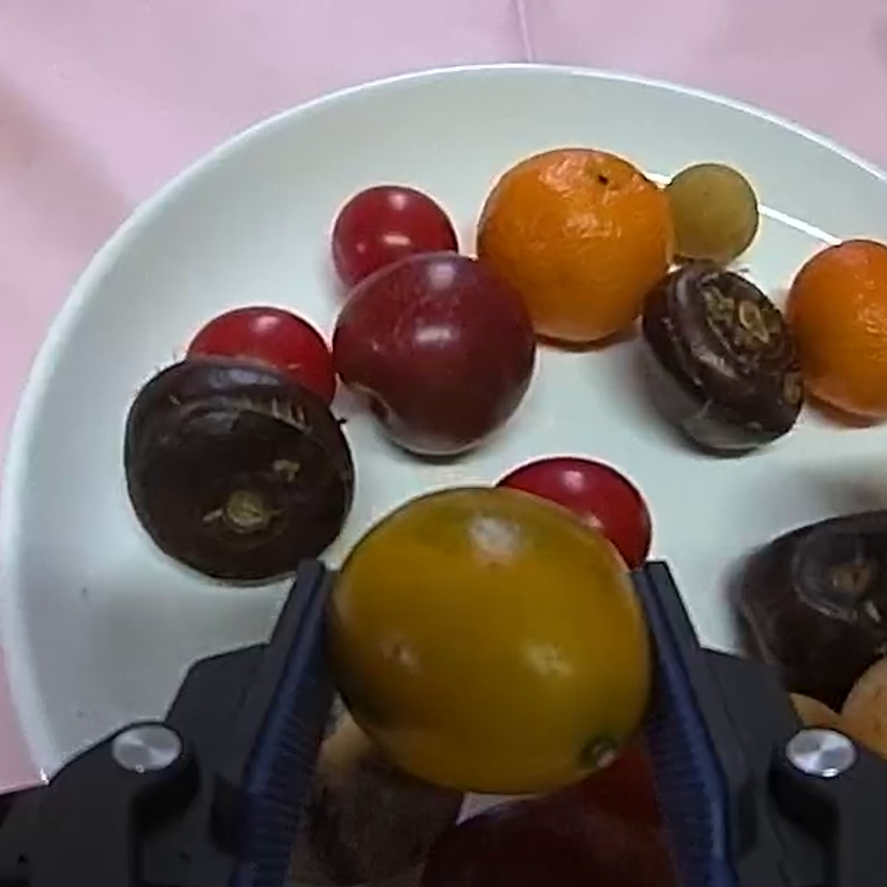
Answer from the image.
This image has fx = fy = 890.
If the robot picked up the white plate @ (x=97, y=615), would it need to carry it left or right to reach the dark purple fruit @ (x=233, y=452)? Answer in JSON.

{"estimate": "right"}

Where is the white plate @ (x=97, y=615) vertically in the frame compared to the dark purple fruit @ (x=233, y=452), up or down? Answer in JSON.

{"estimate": "down"}

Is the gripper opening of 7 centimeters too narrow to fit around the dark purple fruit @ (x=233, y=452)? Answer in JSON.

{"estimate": false}

